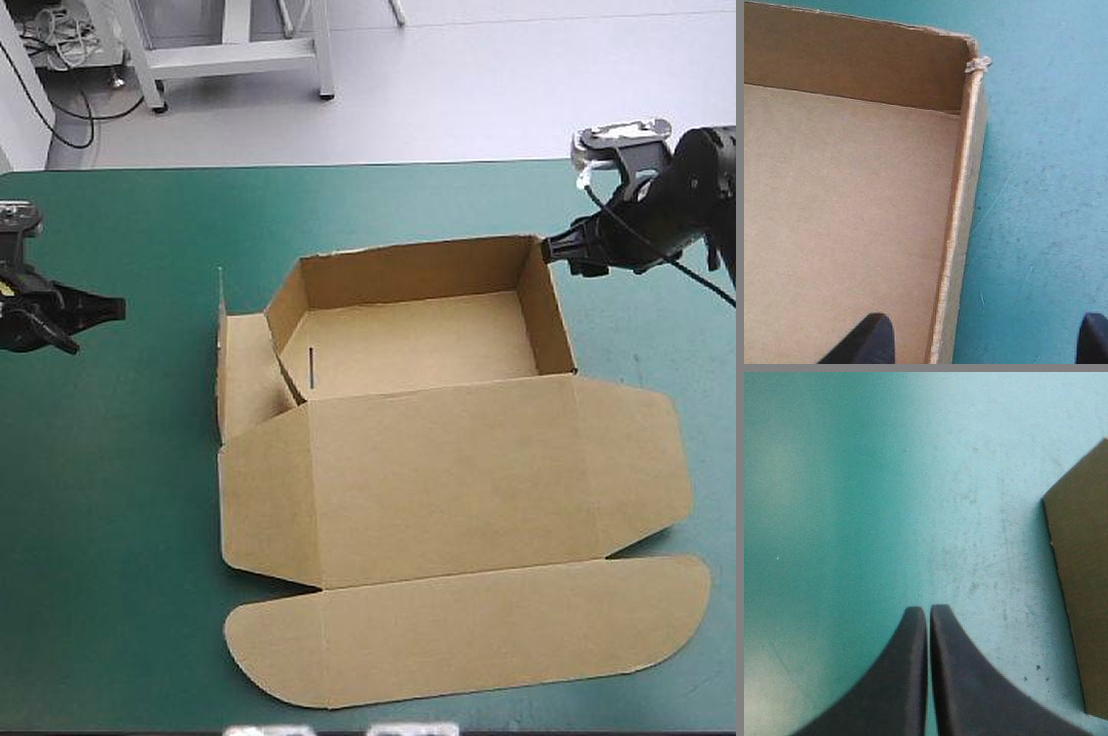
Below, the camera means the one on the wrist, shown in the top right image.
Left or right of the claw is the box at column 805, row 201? left
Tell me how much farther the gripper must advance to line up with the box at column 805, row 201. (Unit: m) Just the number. 0.201
